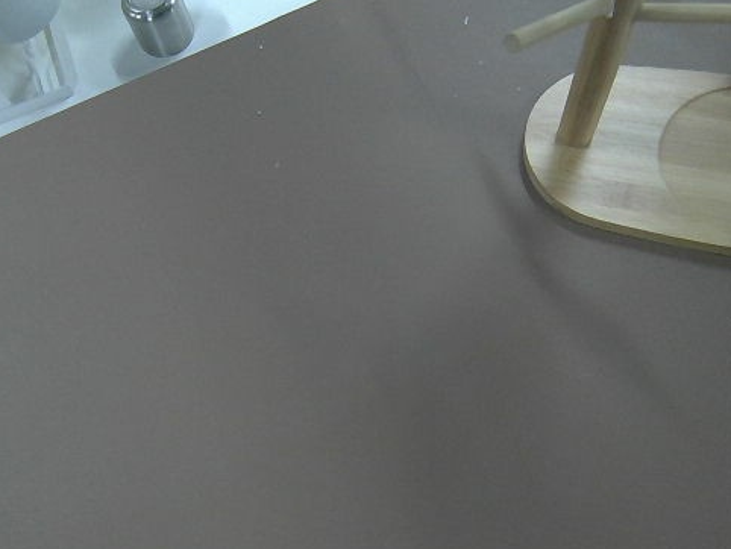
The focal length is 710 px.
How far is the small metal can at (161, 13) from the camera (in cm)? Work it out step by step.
True size ≈ 5.9 cm
Endpoints: (131, 28), (184, 2)
Size in the image = sqrt((184 - 131)^2 + (28 - 2)^2) = 59 px
Depth = focal length * true size / size in the image = 710 * 5.9 / 59 = 71.0 cm
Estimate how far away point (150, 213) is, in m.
0.515
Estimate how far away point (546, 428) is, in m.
0.434
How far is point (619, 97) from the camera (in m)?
0.502
